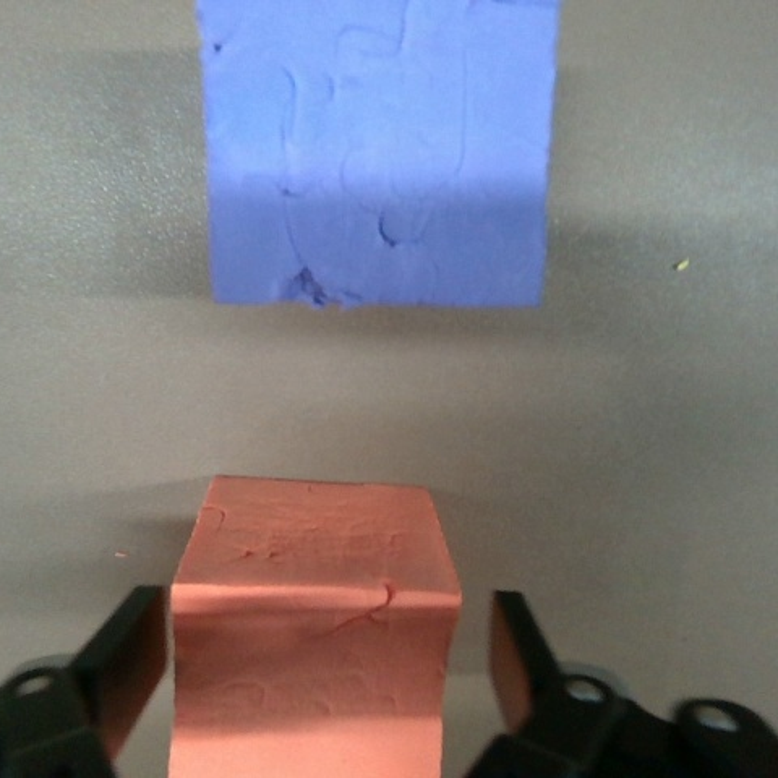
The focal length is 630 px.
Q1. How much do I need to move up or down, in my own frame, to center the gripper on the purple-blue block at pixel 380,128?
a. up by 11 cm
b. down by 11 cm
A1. a

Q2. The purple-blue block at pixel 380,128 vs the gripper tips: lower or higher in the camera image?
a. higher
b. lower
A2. a

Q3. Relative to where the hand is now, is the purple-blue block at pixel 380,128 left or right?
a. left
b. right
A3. b

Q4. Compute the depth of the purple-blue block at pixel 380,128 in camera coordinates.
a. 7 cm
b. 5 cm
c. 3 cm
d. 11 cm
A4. d

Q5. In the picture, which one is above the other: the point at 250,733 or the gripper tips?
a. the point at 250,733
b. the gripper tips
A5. b

